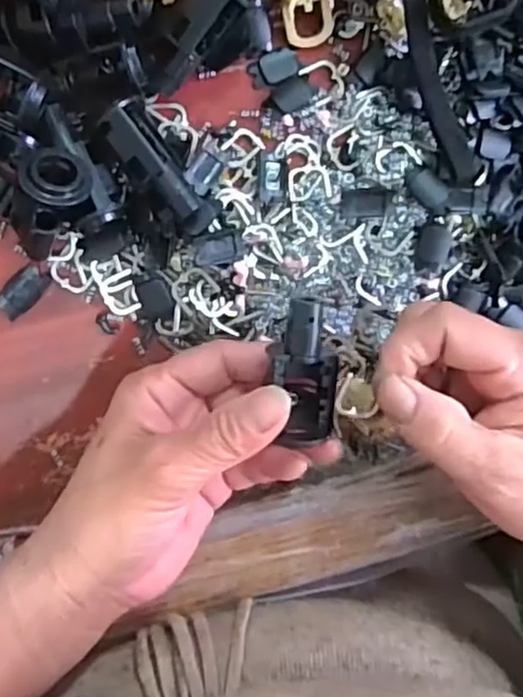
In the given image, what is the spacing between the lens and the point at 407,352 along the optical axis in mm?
226

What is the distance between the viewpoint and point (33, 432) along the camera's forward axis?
28.6 cm

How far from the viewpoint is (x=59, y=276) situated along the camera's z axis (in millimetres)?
270

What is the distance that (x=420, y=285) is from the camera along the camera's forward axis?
294mm

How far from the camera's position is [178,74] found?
24.9cm

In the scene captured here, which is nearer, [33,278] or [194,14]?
[194,14]

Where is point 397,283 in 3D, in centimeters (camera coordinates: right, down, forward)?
(6.2, -3.2, 29.2)

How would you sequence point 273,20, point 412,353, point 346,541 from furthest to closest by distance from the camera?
point 346,541 → point 273,20 → point 412,353

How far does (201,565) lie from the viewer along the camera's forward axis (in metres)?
0.295

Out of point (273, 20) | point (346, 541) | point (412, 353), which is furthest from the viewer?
point (346, 541)

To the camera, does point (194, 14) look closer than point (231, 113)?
Yes

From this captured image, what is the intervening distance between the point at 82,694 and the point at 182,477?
4.79 inches

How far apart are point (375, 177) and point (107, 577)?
194 mm

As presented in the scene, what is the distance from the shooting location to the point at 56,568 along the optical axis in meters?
0.226

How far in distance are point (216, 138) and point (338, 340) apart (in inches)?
4.32

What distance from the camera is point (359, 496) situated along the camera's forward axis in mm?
303

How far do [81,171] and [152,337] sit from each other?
0.086 metres

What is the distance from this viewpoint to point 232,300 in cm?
27.7

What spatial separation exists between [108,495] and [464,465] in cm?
12.1

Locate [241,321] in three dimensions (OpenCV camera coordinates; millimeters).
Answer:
(-10, -14, 282)

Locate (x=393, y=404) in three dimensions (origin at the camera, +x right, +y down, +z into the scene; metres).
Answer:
(0.045, 0.018, 0.223)

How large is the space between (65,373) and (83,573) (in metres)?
0.091
